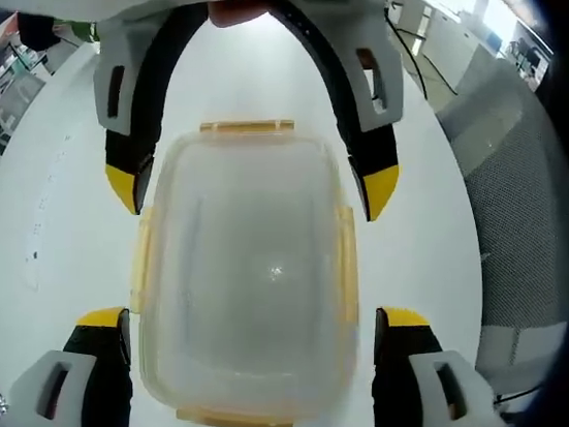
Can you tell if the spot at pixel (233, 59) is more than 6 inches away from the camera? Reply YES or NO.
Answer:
YES
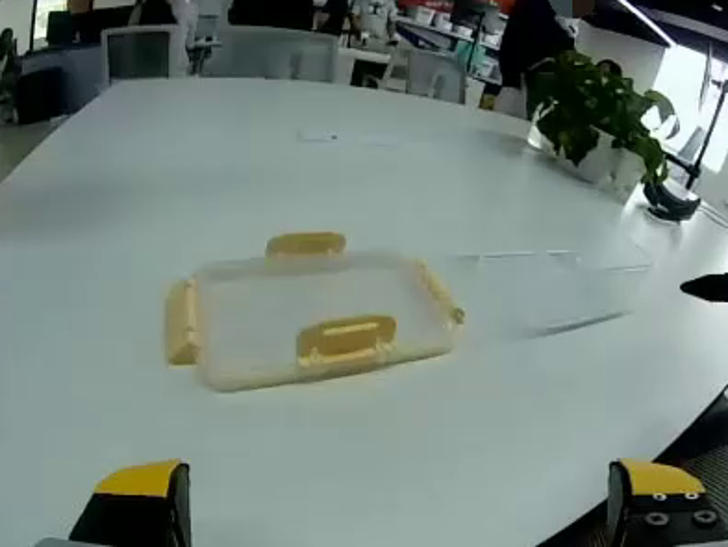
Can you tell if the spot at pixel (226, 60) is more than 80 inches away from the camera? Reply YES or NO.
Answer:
NO
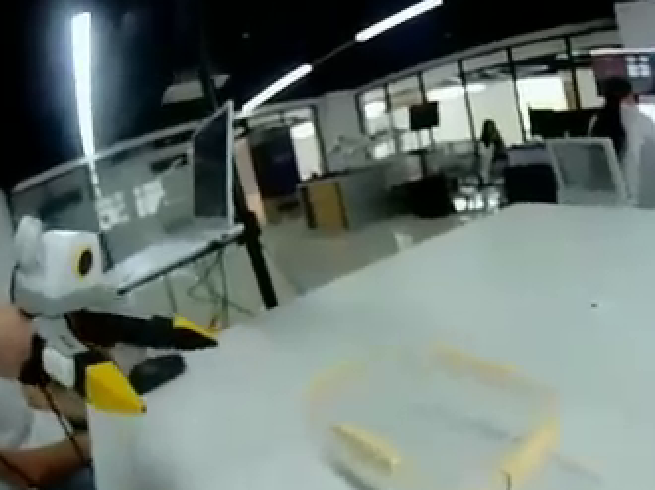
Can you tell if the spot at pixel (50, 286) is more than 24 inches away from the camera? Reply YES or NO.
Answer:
NO
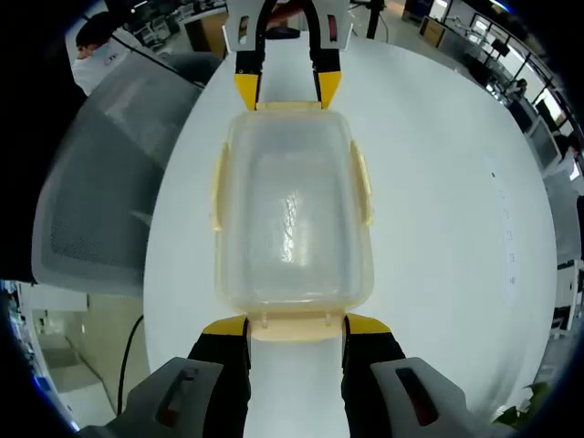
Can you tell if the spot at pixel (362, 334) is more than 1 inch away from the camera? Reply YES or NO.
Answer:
YES
